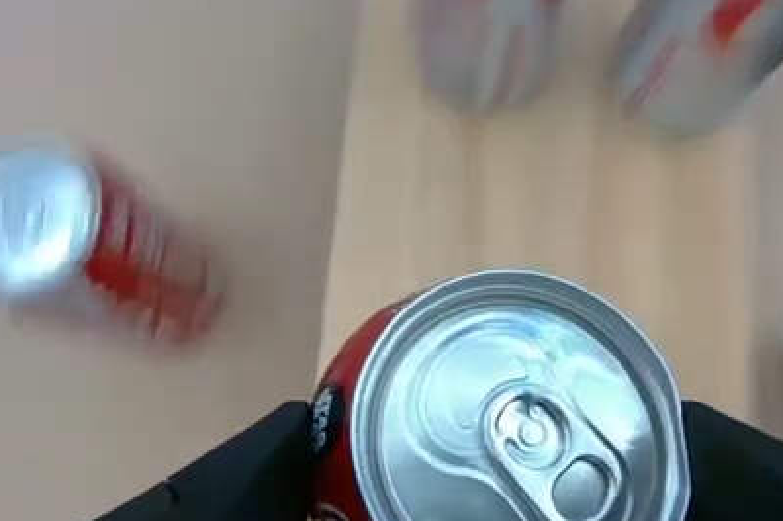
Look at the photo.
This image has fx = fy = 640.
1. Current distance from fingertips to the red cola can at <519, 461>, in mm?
16 mm.
